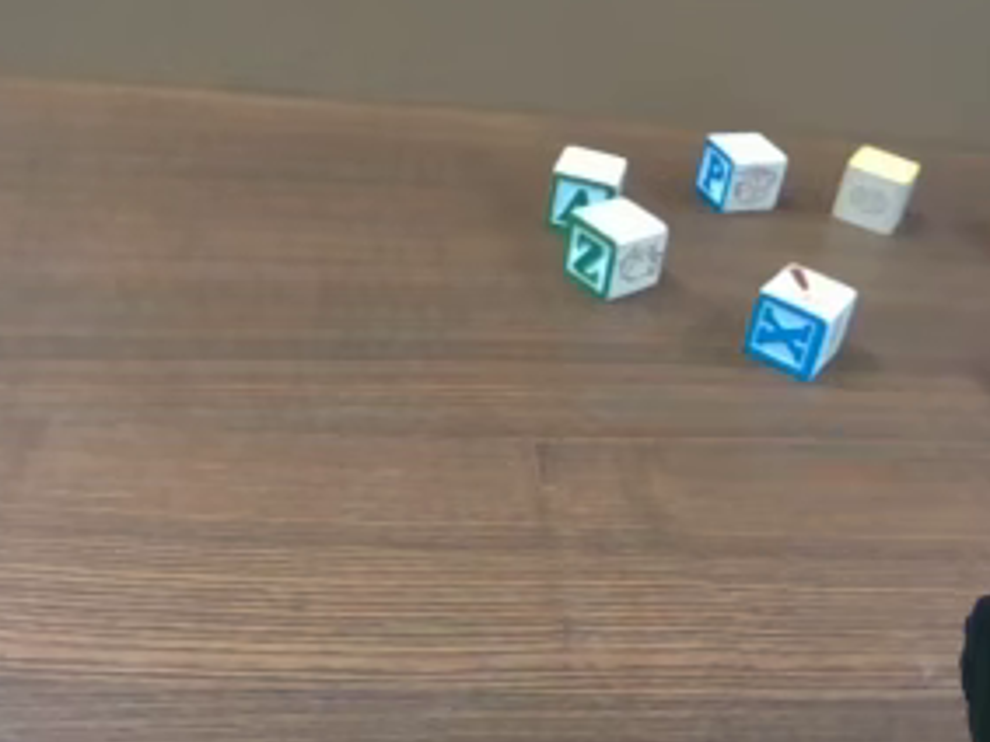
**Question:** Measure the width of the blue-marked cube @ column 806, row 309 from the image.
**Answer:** 0.037 m.

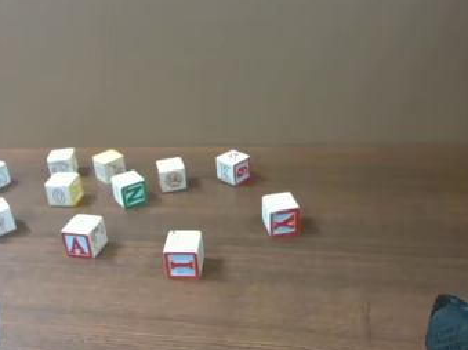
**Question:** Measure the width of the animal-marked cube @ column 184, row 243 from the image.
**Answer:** 0.034 m.

